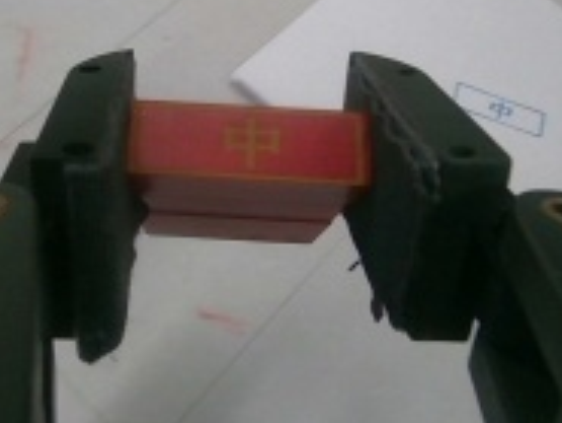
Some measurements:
- which of the surface at (235, 290) and the surface at (481, 229) does the camera see from farther away
Return JSON.
- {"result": "surface at (235, 290)"}
- how far is the surface at (299, 369) from the surface at (235, 290) in real life
(Unit: centimetres) Return JSON.
- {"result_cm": 2.7}
- how far away is the surface at (180, 44) from the surface at (432, 281)
(Unit: centimetres) Return JSON.
- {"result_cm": 15.9}
